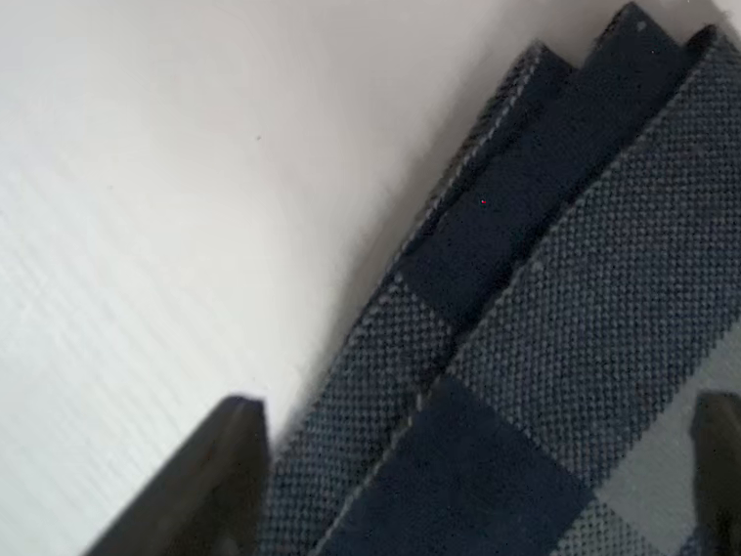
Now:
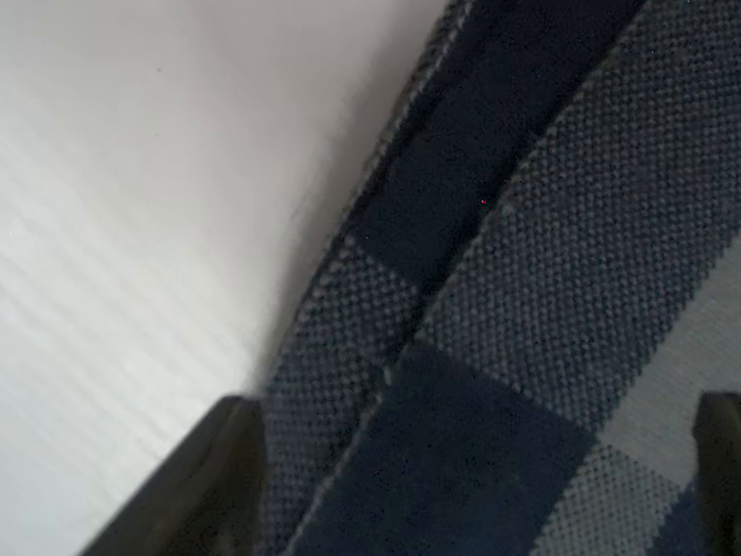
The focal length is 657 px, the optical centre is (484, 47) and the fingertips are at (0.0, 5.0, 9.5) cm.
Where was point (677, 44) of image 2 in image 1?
[695, 140]
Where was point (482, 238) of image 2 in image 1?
[512, 290]
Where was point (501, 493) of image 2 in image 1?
[504, 532]
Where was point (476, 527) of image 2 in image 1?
out of view
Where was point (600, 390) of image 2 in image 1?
[602, 448]
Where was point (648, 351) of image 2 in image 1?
[648, 418]
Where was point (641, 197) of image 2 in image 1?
[653, 272]
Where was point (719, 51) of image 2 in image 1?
[730, 151]
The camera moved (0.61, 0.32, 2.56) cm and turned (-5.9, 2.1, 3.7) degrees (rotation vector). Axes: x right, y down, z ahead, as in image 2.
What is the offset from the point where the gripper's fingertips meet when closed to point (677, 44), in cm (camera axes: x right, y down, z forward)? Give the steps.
Same point in image 1: (695, 140)
Lens distortion: small, but non-square pixels can throw off triangulation
Estimated depth ≈ 15.1 cm
Right of the camera = (x − centre x) × depth / focal length = (677 − 484) × 15.1 / 657 = 4.4 cm
Down from the camera = (y − centre y) × depth / focal length = (44 − 47) × 15.1 / 657 = -0.1 cm
Offset = (right, down, depth) − fingertips = (4.4, -0.1, 15.1) − (0.0, 5.0, 9.5) = (4.4, -5.1, 5.6) cm
Between the fingers? no
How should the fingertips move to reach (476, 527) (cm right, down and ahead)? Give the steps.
Same point in image 1: out of view, so can't triangulate
Estimated depth ≈ 14.9 cm
Right of the camera ≈ -0.2 cm
Down from the camera ≈ 10.2 cm
Offset = (right, down, depth) − fingertips = (-0.2, 10.2, 14.9) − (0.0, 5.0, 9.5) = (-0.2, 5.2, 5.4) cm
Between the fingers? no
